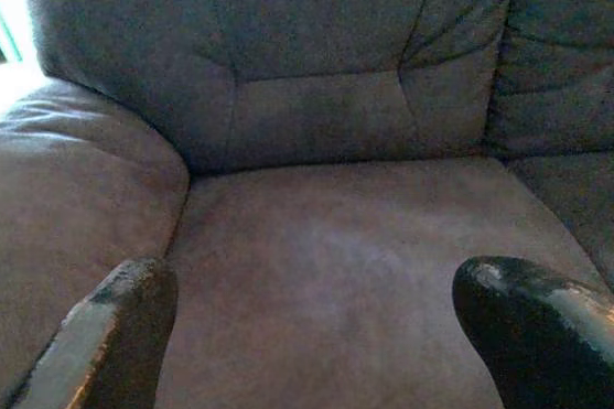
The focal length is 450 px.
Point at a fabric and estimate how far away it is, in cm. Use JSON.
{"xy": [250, 83], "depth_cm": 60.1}
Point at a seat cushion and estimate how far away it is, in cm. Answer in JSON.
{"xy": [329, 397], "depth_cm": 37.6}
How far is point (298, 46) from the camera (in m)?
0.582
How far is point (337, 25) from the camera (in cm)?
57.4
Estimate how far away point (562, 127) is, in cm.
63.9
